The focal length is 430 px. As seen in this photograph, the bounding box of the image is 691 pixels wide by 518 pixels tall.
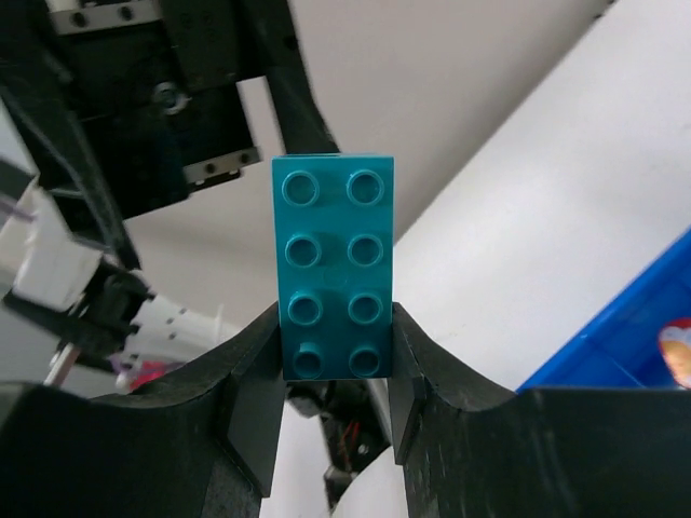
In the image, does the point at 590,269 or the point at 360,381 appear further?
the point at 360,381

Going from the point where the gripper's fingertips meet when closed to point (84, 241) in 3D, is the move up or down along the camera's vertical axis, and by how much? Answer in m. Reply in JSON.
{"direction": "up", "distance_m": 0.026}

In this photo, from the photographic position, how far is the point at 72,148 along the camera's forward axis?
0.159 m

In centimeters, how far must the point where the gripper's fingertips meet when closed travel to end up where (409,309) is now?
54.0

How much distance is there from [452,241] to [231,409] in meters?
0.634

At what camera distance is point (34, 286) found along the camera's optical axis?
42.0 cm

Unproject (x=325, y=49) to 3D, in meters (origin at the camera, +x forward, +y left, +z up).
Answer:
(0.688, 0.048, 0.338)

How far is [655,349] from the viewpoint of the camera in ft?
1.198

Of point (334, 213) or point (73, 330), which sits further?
point (73, 330)

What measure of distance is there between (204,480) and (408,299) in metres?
0.636

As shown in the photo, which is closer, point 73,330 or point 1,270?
point 73,330

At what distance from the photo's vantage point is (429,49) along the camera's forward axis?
719mm

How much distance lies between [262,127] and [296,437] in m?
0.533

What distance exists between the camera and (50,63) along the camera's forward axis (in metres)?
0.169

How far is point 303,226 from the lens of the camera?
0.112m

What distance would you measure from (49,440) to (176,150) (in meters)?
0.203

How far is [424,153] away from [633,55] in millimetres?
346

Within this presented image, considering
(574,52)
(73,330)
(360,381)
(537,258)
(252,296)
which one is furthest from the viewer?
(252,296)

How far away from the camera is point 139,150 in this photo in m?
0.209

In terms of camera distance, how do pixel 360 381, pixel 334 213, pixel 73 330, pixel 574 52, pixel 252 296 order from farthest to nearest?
pixel 252 296 > pixel 574 52 > pixel 360 381 > pixel 73 330 > pixel 334 213

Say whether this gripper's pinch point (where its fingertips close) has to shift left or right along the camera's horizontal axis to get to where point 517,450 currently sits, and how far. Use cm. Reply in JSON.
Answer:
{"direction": "right", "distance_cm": 2.0}

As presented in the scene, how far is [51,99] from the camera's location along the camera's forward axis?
0.165 m

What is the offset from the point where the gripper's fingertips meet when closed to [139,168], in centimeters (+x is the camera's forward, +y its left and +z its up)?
(6.2, 10.2, 6.3)

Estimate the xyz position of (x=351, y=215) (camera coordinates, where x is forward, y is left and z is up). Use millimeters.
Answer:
(113, 1, 11)

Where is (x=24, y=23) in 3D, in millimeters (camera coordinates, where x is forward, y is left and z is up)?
(164, 129, 91)

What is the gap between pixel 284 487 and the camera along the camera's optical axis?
67.9 centimetres

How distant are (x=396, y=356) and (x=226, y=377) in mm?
49
